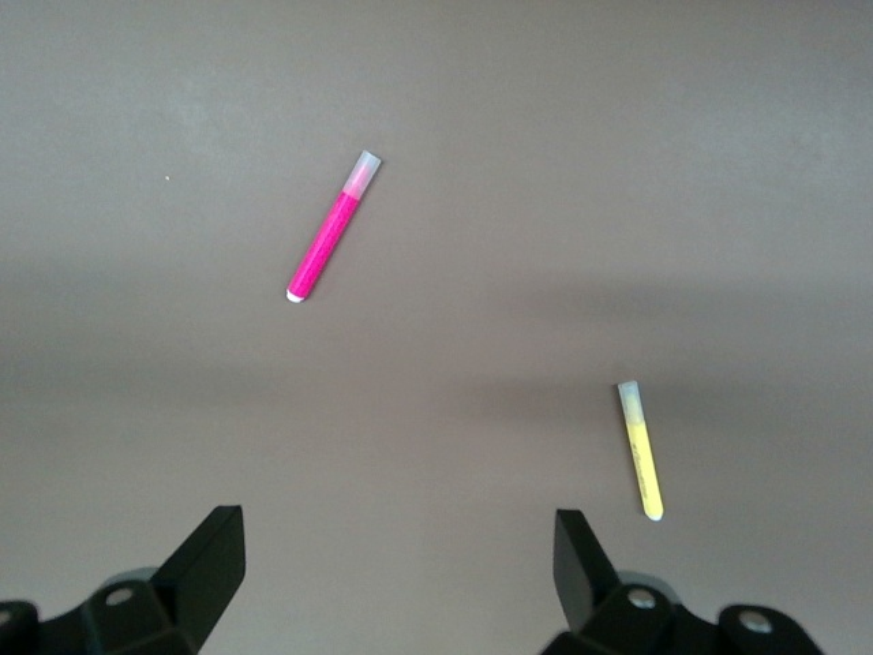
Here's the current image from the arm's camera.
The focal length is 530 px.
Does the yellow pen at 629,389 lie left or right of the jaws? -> right
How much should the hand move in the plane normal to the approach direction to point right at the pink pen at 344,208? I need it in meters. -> left by 0.061, then up by 0.125
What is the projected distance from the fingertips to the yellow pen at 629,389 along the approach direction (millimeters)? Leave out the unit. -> 277
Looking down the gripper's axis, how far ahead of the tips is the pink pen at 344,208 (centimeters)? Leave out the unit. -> 26.2
